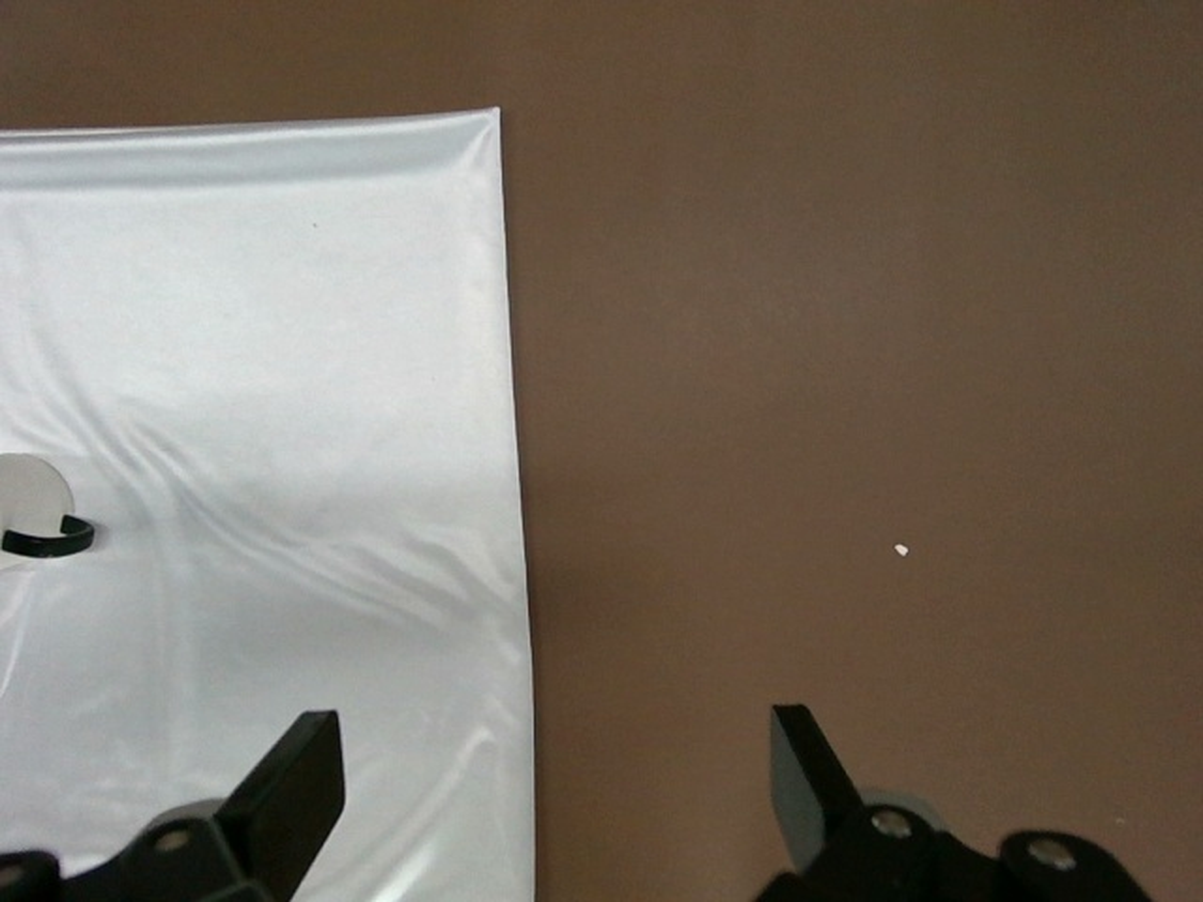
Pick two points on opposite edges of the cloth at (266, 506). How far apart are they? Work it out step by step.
Physical size ≈ 36.4 cm
Endpoints: (76, 506), (519, 506)
Size in the image = 519 − 76 = 443 px
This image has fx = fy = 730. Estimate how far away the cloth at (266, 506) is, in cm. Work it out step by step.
Depth = focal length × physical size ÷ size in the image = 730 × 36.4 ÷ 443 = 60.0 cm
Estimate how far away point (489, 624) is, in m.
0.590
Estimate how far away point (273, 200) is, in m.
0.561
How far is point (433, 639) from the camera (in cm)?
59.3
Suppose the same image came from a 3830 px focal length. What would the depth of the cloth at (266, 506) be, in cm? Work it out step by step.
Depth = focal length × physical size ÷ size in the image = 3830 × 36.4 ÷ 443 = 314.7 cm
